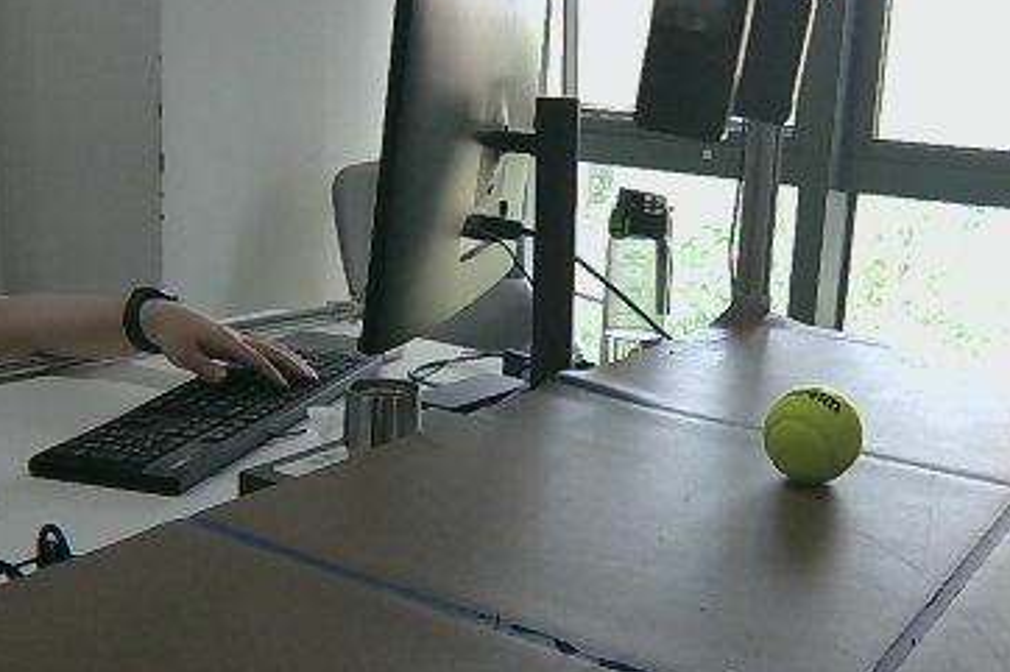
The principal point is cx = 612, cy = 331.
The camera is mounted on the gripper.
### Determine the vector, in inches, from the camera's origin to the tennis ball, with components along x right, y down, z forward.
[5.2, 2.4, 33.9]

